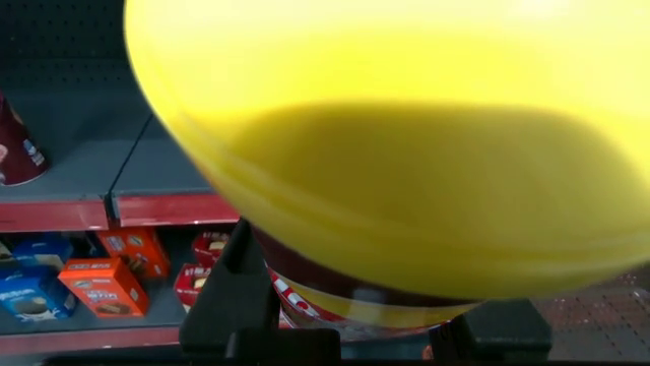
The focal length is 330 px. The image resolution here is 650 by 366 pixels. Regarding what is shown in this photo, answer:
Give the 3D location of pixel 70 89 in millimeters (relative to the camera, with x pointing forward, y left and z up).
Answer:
(610, 471, 175)

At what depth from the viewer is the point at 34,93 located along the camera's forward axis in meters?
0.605

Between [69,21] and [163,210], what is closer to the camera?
[163,210]

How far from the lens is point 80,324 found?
71.3 centimetres

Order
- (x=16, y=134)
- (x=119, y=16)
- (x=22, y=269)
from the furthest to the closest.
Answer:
(x=22, y=269), (x=119, y=16), (x=16, y=134)

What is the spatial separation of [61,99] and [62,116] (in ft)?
0.221

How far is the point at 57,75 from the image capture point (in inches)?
23.51

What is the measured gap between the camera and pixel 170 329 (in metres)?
0.707

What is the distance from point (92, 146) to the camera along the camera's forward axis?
0.486 metres

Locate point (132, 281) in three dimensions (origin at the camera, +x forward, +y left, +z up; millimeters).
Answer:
(669, 387, -198)

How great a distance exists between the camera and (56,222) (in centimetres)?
41.8

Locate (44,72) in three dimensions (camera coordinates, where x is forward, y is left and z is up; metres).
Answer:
(0.593, 0.505, 0.202)

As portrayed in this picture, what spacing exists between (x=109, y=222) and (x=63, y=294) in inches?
17.10

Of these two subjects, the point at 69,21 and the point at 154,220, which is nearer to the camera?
the point at 154,220

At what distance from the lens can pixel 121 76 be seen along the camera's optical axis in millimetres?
588

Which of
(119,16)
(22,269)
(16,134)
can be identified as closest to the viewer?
(16,134)

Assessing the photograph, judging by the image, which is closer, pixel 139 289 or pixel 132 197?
pixel 132 197

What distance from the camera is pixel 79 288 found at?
24.88 inches

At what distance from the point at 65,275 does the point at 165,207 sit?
36.5 centimetres

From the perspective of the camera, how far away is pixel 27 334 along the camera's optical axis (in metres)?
0.700

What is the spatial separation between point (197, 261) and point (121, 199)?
40.5cm

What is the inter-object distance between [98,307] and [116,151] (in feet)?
1.365

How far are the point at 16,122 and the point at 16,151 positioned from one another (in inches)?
1.43
